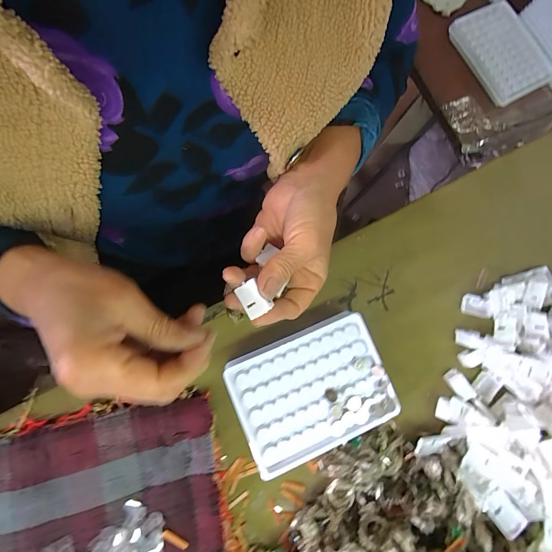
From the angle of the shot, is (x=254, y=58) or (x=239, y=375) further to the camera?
(x=239, y=375)

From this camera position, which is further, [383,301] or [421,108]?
[421,108]

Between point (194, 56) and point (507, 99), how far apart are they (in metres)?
0.412

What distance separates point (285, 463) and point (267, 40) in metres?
0.322

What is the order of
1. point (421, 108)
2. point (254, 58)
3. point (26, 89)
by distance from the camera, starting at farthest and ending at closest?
point (421, 108) > point (254, 58) > point (26, 89)

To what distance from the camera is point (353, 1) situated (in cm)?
20.9

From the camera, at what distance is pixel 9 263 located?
21.4cm

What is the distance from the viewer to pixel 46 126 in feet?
0.693

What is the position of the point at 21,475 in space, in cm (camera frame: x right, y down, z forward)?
(-20.4, 15.9, 27.0)

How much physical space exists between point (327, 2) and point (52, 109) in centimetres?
19.3

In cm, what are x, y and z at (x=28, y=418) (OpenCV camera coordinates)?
(-21.0, 12.0, 28.4)

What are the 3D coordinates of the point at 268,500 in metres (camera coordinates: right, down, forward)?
(-0.006, 0.198, 0.297)

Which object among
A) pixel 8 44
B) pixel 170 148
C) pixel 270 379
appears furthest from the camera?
pixel 270 379

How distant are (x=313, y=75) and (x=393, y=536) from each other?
14.18 inches

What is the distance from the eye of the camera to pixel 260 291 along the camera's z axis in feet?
0.773

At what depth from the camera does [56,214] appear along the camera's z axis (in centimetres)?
25.9

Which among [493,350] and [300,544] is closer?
[300,544]

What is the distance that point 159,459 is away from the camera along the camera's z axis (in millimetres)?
279

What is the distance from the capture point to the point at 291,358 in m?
0.288

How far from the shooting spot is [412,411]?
0.318 metres

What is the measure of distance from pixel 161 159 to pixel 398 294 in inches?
10.08

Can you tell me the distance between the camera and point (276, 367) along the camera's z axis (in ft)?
0.936

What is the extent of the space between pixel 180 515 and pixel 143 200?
0.863 ft
